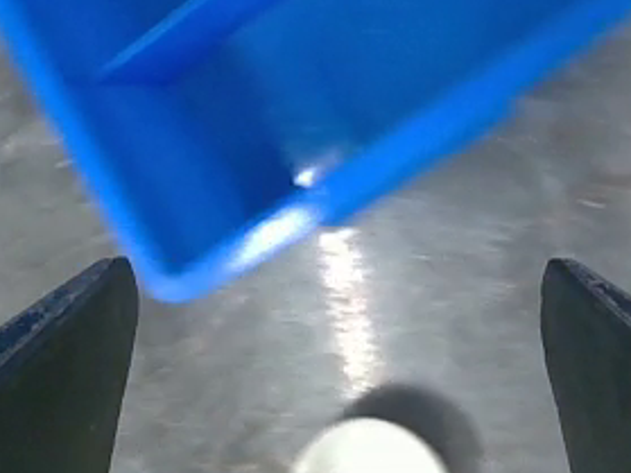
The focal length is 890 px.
- the spot at pixel (333, 311) distance to camera: 38 cm
- the spot at pixel (290, 390) distance to camera: 39 cm
- the spot at pixel (87, 62) z-depth: 33 cm
- spatial distance the spot at pixel (80, 123) to the spot at pixel (64, 222): 12 cm
- camera depth of the spot at pixel (64, 222): 42 cm
- sensor-to-spot at pixel (80, 123) distance: 31 cm
- measured depth of the spot at pixel (498, 451): 36 cm
